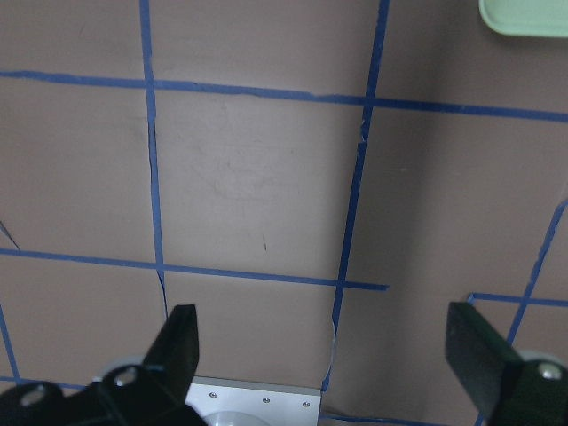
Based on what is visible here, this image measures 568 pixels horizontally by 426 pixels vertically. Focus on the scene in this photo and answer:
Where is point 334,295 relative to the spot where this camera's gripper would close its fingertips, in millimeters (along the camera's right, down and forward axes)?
(45, 72, 386)

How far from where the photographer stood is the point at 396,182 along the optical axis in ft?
1.567

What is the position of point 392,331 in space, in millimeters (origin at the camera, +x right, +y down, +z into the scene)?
(138, 163, 564)

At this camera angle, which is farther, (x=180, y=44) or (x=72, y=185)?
(x=72, y=185)

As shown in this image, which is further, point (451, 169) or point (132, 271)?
point (132, 271)

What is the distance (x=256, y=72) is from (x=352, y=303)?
1.027 feet

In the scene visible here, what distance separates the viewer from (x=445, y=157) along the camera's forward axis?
46.3 cm

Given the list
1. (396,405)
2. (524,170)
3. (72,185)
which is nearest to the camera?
(524,170)

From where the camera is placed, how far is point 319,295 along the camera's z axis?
546 millimetres

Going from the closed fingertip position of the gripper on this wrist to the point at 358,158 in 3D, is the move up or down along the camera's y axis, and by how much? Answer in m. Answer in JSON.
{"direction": "up", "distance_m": 0.099}

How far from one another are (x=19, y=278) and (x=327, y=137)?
17.97 inches

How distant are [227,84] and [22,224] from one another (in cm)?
32.6

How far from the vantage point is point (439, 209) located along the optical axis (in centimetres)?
48.9

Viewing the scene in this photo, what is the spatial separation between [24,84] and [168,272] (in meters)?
0.272

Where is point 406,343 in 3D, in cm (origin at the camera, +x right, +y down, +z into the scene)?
(15.8, 18.2, 57.1)

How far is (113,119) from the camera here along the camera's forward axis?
46.5cm

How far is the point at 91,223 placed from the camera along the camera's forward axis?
521 millimetres

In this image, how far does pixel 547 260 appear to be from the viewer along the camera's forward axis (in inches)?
19.99

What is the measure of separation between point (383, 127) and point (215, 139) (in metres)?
0.187

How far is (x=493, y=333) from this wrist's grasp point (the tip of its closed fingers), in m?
0.062

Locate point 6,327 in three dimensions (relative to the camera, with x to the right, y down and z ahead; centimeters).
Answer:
(-41.4, 16.8, 60.0)

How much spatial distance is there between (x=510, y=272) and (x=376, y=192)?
20.3 centimetres

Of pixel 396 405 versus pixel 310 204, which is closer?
pixel 310 204

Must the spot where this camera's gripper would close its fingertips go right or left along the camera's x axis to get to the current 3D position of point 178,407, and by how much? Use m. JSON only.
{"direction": "left", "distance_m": 0.033}

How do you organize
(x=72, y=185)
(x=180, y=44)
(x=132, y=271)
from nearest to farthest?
(x=180, y=44) → (x=72, y=185) → (x=132, y=271)

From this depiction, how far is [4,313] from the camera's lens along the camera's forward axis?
59.0cm

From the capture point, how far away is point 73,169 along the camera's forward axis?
1.616ft
